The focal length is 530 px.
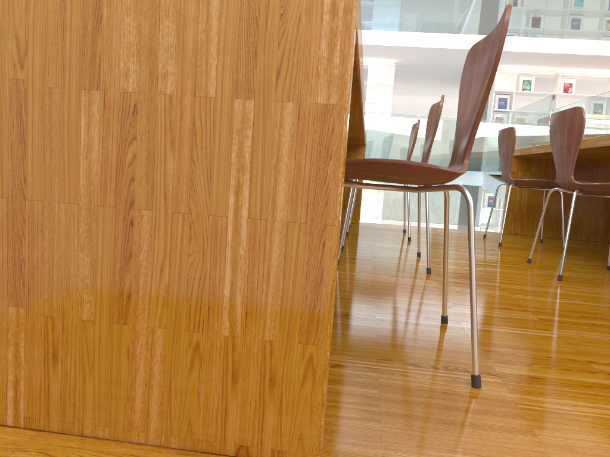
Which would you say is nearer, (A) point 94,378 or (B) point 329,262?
(B) point 329,262

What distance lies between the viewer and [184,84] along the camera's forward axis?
64 cm

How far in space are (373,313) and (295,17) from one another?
961mm

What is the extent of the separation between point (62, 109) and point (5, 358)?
34 cm

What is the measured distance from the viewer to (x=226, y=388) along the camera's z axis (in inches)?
26.5

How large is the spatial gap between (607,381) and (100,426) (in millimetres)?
936

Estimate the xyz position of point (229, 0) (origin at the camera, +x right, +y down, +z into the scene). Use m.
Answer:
(-0.09, -0.27, 0.62)

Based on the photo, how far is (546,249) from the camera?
3078 millimetres

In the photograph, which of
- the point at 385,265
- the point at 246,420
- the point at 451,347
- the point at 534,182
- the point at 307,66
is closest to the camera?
the point at 307,66

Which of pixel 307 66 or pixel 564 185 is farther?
pixel 564 185

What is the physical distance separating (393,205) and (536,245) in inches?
40.6

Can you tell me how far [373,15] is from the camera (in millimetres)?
8292

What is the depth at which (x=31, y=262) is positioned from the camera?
0.69 meters

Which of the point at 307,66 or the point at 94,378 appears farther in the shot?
the point at 94,378

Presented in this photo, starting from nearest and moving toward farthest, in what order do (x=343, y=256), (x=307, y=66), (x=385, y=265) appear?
(x=307, y=66) < (x=385, y=265) < (x=343, y=256)

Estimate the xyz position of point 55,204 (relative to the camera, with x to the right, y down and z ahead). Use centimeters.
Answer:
(-32, -3, 67)

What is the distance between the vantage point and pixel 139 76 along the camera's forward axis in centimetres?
64

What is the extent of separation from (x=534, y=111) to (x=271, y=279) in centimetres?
595

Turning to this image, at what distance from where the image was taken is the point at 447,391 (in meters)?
0.94

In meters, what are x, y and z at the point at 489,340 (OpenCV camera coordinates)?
(0.44, 0.27, 1.26)

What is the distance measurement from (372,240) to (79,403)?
2.34 m

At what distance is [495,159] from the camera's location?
3808 millimetres

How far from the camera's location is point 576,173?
370 cm
